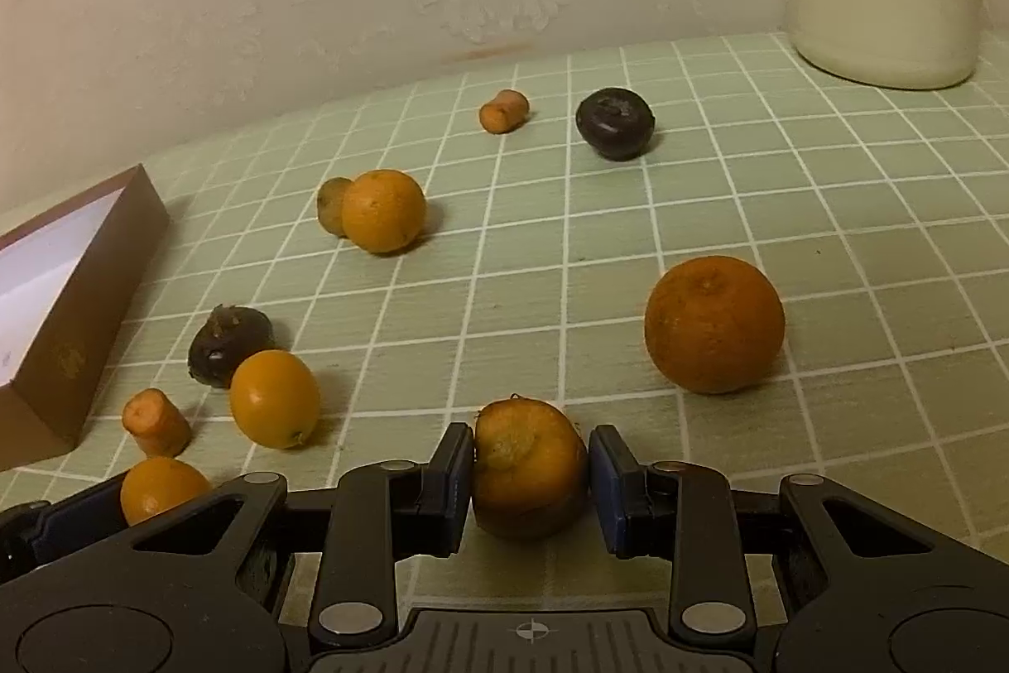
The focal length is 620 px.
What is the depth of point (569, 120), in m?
0.350
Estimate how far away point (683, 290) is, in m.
0.176
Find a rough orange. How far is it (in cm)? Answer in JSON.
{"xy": [528, 477], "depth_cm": 12.8}
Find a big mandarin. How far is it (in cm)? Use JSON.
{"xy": [714, 322], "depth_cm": 16.8}
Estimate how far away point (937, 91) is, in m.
0.306
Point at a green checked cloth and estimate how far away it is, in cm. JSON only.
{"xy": [905, 298], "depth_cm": 19.7}
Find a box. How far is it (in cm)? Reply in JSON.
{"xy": [78, 315], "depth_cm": 25.0}
